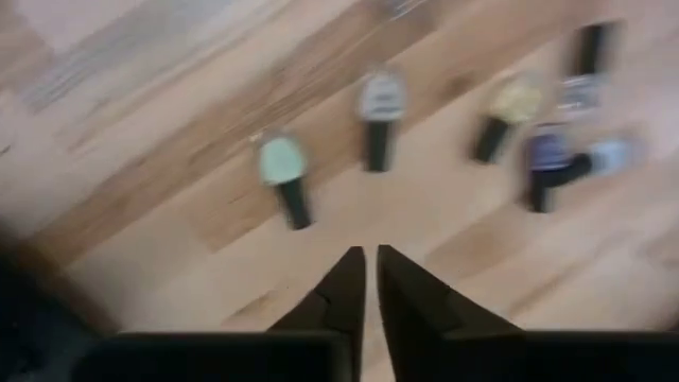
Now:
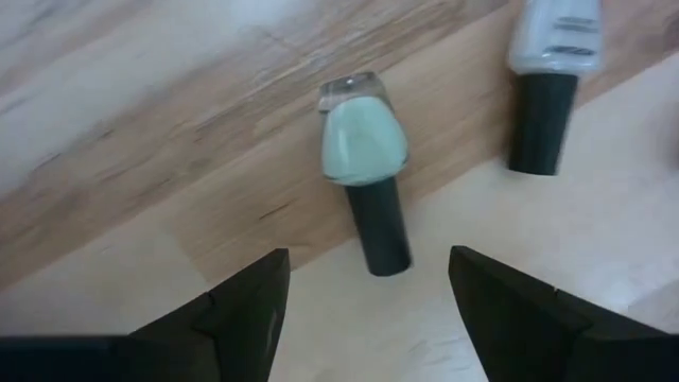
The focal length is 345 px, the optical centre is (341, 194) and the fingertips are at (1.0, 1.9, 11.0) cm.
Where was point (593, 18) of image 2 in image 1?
[395, 93]
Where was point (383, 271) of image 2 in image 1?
[299, 226]
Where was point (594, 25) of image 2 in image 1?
[397, 96]
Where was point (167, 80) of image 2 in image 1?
[171, 132]
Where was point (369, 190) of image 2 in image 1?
[287, 185]
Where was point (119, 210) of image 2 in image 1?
[149, 204]
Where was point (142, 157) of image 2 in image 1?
[161, 174]
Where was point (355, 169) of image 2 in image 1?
[277, 176]
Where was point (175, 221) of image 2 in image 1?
[181, 208]
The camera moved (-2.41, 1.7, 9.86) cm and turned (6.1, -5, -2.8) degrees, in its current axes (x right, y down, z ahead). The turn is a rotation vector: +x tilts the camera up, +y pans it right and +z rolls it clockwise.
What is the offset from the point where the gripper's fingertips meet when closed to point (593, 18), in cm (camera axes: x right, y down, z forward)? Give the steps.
Match in image 1: (395, 93)
Lens distortion: small
Corrected for the turn = (395, 93) rotated by (-6.1, 5, 2.8) degrees = (429, 134)
Shift in x = 429 - 593 = -164 px
Pixels from centre = 429 - 341 = 88 px
Depth = (focal length * move right - pixels from centre * move ahead) / shift = (345 * (-2.41) - 88 * 9.86) / (-164) = (-831.45 - 867.68) / (-164) = -1699.13 / (-164) = 10.4 cm
Right of the camera = (x - centre x) * depth / focal length = (593 - 341) * 10.4 / 345 = 7.6 cm
Down from the camera = (y - centre y) * depth / focal length = (18 - 194) * 10.4 / 345 = -5.3 cm
From the fingertips = (right, down, depth) - fingertips = (7.6, -5.3, 10.4) - (1.0, 1.9, 11.0) = (6.6, -7.2, -0.6) cm
Is that point where the fingertips would close? no
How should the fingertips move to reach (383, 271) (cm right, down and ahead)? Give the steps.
Match in image 1: (299, 226)
Lens distortion: small
Corrected for the turn = (299, 226) rotated by (-6.1, 5, 2.8) degrees = (326, 262)
Shift in x = 326 - 383 = -57 px
Pixels from centre = 326 - 341 = -15 px
Depth = (focal length * move right - pixels from centre * move ahead) / shift = (345 * (-2.41) - (-15) * 9.86) / (-57) = (-831.45 - (-147.9)) / (-57) = -683.55 / (-57) = 12.0 cm
Right of the camera = (x - centre x) * depth / focal length = (383 - 341) * 12.0 / 345 = 1.5 cm
Down from the camera = (y - centre y) * depth / focal length = (271 - 194) * 12.0 / 345 = 2.7 cm
From the fingertips = (right, down, depth) - fingertips = (1.5, 2.7, 12.0) - (1.0, 1.9, 11.0) = (0.5, 0.8, 1.0) cm
Is that point where the fingertips would close? maybe
